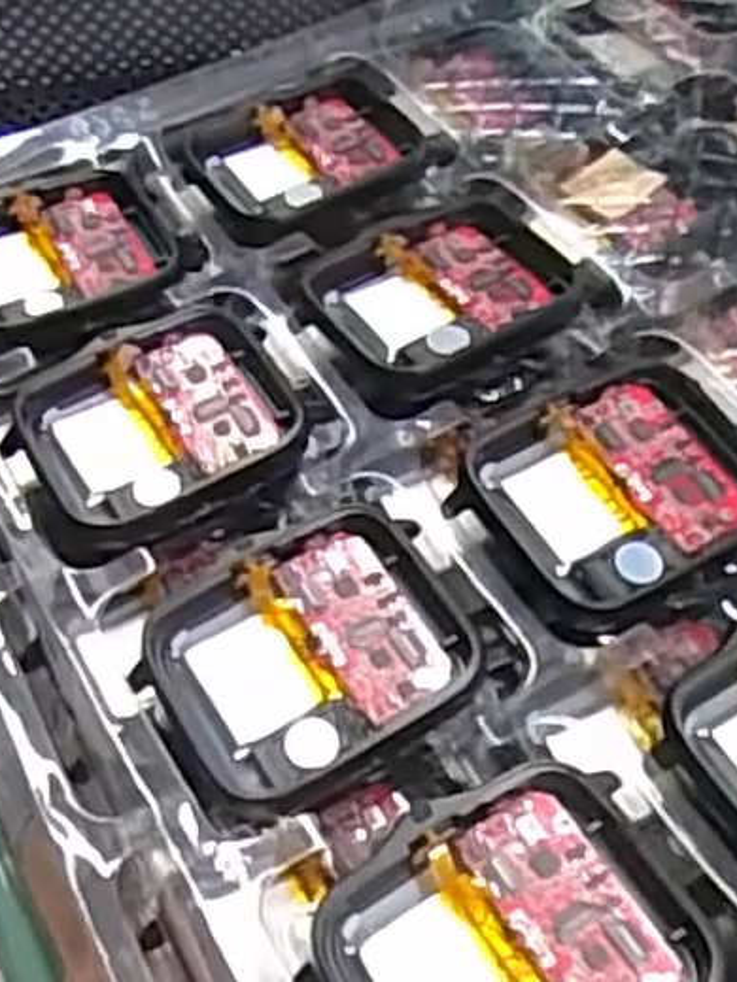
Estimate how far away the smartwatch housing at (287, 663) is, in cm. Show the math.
Edge pixels: (173, 754), (435, 572)
Actual size ≈ 4.6 cm
Size in the image = √((435 - 173)² + (754 - 572)²) = 319 px
Focal length ≈ 1240 px
Distance from the camera = focal length × actual size / size in the image = 1240 × 4.6 / 319 = 17.9 cm
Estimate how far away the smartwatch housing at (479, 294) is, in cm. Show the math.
Edge pixels: (360, 397), (596, 266)
Actual size ≈ 4.9 cm
Size in the image = √((596 - 360)² + (397 - 266)²) = 270 px
Distance from the camera = focal length × actual size / size in the image = 1240 × 4.9 / 270 = 22.5 cm
